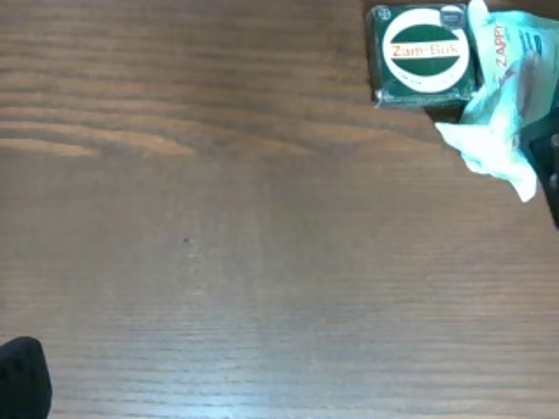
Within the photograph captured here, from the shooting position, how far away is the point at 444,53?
0.351 meters

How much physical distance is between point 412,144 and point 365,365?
0.144 meters

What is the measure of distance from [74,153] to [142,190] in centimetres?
4.9

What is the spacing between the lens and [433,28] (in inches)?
13.84

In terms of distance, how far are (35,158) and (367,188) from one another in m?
0.209

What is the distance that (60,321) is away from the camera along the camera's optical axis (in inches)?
13.98

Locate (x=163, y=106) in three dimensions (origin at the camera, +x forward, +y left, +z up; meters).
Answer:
(0.369, 0.074, 0.067)

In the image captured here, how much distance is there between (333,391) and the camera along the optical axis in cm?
35.6

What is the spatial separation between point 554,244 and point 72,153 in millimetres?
317

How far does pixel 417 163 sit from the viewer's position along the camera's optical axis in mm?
369

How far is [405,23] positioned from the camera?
0.352m

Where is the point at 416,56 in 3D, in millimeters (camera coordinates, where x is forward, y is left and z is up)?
(351, -87, 97)

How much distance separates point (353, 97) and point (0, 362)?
1.029 ft

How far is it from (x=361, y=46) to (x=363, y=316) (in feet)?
0.583

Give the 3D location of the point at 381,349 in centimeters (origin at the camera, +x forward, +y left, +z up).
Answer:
(35.8, -6.4, -8.7)

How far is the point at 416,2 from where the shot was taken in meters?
0.380

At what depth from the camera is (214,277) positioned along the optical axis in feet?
1.180

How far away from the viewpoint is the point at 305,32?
37.6 centimetres
